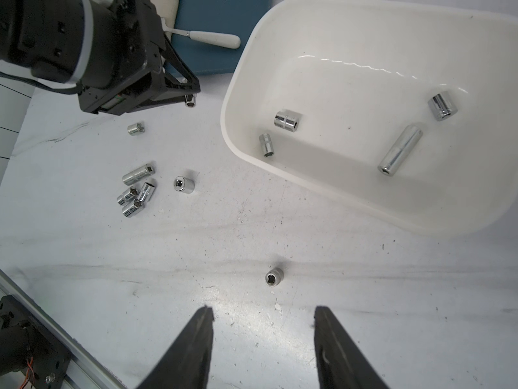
<question>How far above or below the gripper's pointing line does the storage box at (358, 111) sit in the in-hand camera?</question>
<answer>5.7 centimetres up</answer>
<question>left or right for the storage box at (358, 111)</question>
<answer>right</answer>
<question>From this vantage point, how far off is the storage box at (358, 111)?</question>
<answer>about 24.6 centimetres</answer>
